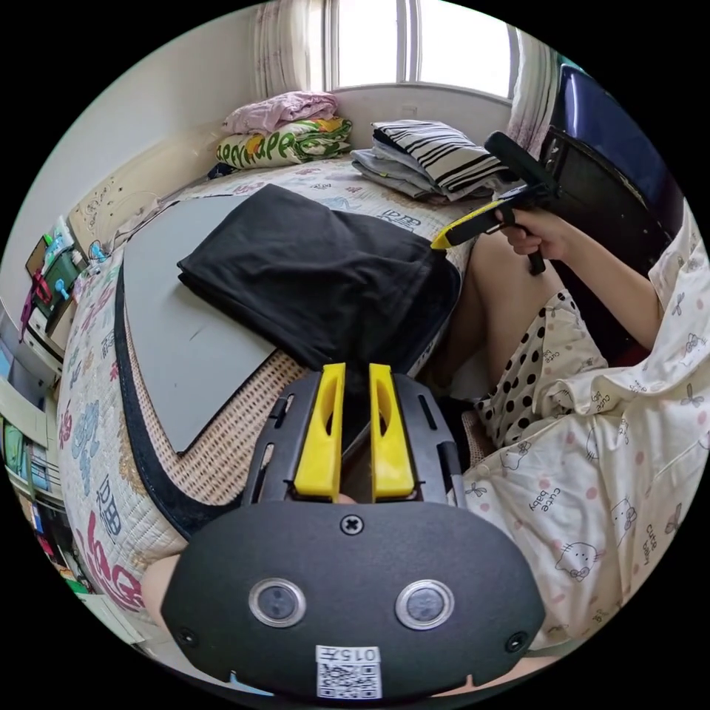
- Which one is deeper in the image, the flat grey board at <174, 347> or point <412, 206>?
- It's point <412, 206>.
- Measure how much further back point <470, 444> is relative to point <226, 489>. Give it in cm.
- Point <470, 444> is farther by 23.6 centimetres.
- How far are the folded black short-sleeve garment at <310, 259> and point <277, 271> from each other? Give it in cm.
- roughly 5.7 centimetres
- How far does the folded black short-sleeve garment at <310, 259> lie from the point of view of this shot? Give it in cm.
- About 30.4 centimetres from the camera.
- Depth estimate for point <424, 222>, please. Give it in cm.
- Its depth is about 47.0 centimetres.
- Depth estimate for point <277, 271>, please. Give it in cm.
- Its depth is about 28.3 centimetres.
